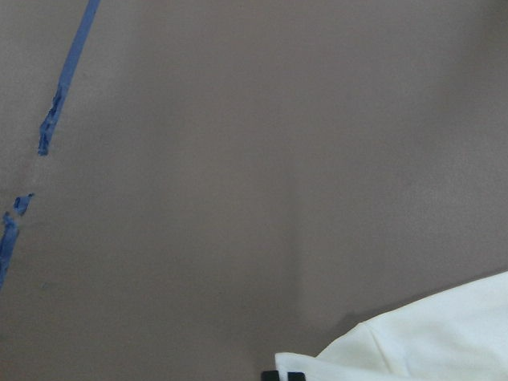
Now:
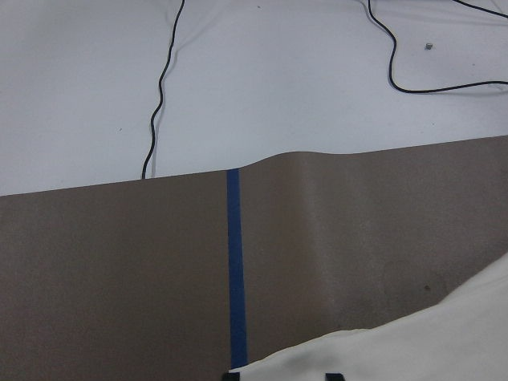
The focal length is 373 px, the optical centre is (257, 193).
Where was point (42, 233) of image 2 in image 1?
out of view
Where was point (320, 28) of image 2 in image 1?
out of view
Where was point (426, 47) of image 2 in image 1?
out of view
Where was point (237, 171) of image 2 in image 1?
out of view
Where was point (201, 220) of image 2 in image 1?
out of view
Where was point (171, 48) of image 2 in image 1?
out of view
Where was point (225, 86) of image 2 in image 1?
out of view
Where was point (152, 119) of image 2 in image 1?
out of view
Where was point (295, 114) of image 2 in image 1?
out of view
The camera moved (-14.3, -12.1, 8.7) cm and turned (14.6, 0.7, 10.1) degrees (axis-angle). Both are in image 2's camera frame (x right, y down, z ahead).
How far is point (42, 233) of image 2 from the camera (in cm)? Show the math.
In image 1: out of view, so can't triangulate
Depth by eye ≈ 29.4 cm
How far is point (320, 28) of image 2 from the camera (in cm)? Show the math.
In image 1: out of view, so can't triangulate
Depth by eye ≈ 59.8 cm
